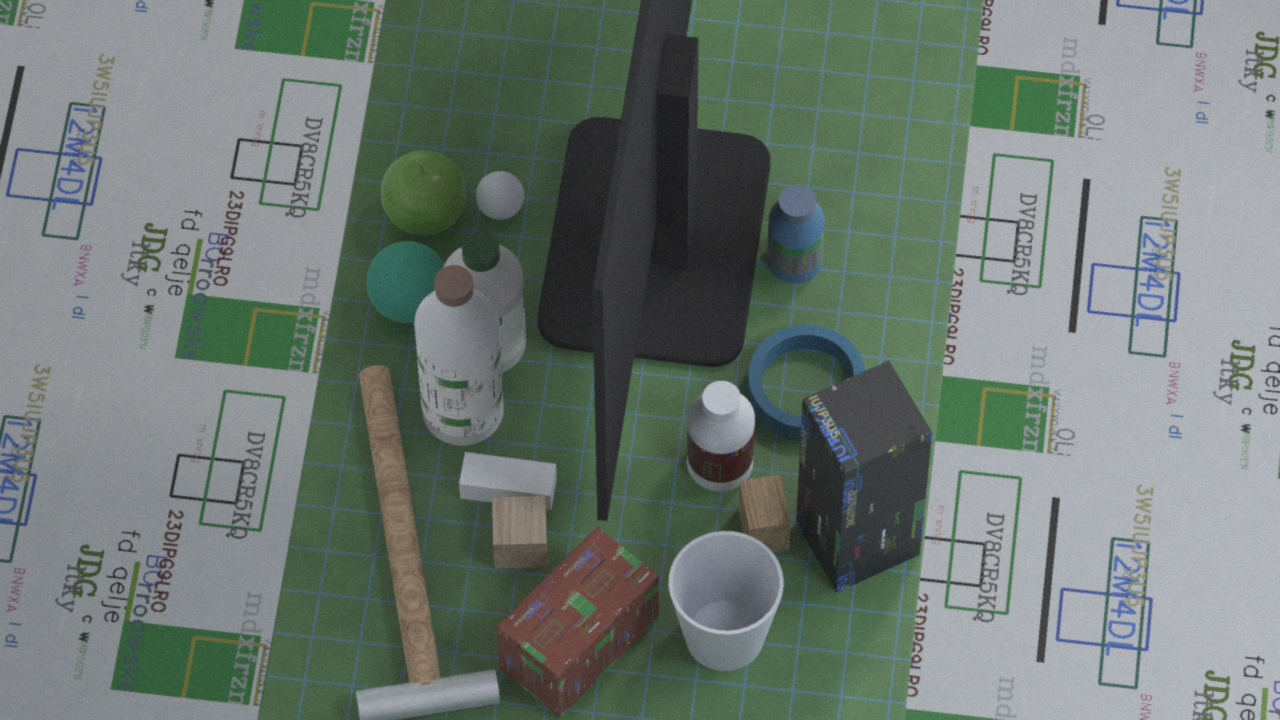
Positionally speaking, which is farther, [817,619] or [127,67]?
[127,67]

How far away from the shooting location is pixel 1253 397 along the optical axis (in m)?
5.08

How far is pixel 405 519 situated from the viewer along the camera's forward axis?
4.02 metres

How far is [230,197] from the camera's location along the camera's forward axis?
519.6 centimetres

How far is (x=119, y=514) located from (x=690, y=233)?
42.61 inches

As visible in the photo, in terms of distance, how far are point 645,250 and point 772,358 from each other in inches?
6.50

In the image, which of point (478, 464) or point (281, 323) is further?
point (281, 323)

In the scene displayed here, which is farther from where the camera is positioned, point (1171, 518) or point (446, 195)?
point (1171, 518)

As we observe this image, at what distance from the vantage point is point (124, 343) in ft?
16.78

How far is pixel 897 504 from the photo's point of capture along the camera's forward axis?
12.890 ft

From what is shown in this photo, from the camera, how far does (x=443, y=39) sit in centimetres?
426.7

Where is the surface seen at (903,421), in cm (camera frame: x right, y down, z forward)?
(20.1, 4.7, 385.2)

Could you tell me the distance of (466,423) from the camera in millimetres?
4048

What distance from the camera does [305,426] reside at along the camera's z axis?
506.8 cm

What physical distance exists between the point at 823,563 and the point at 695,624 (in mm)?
162

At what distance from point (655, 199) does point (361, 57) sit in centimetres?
127.1

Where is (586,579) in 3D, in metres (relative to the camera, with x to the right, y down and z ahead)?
(-0.042, 0.171, 3.936)
